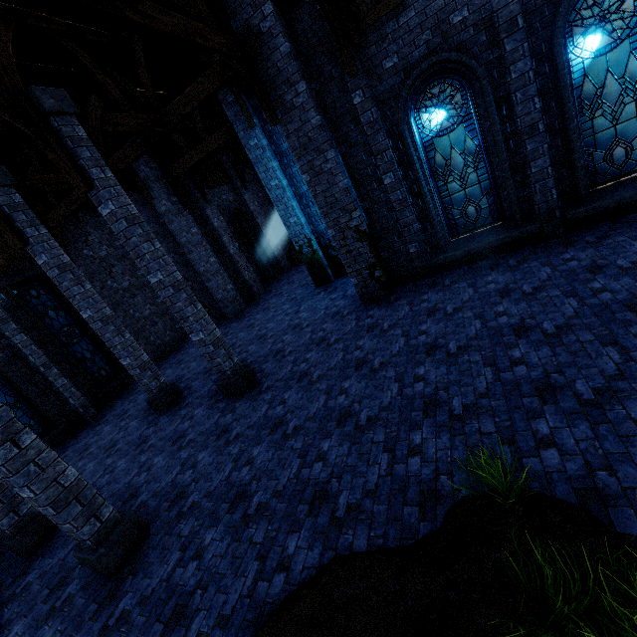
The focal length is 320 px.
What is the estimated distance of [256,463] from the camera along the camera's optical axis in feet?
18.3

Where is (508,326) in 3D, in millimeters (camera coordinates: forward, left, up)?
(5652, -3365, -150)

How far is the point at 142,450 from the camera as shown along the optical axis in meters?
7.99

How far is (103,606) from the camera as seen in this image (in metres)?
4.45

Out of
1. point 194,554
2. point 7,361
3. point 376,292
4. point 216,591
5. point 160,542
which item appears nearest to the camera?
point 216,591

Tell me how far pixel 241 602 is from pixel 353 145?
352 inches

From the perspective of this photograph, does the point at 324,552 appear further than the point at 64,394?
No

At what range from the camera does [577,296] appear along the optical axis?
18.1ft

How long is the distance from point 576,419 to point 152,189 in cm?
1557

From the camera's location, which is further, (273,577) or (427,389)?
(427,389)

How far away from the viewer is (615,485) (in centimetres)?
298

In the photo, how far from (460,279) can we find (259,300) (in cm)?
1086

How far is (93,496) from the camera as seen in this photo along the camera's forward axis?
15.9ft

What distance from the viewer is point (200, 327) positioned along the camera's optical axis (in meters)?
7.55

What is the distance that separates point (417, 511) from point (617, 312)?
4.24 meters

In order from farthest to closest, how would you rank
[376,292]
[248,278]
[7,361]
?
[248,278] > [7,361] > [376,292]

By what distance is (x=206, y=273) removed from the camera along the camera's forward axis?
49.0ft

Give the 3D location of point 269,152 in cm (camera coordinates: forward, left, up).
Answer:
(1139, 176, 593)

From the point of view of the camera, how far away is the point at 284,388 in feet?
24.3

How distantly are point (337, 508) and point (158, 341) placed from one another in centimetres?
1363

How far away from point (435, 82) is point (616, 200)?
15.3 ft

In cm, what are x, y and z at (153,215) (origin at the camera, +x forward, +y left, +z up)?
(1455, 753, 471)

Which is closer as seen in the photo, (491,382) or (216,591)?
(216,591)
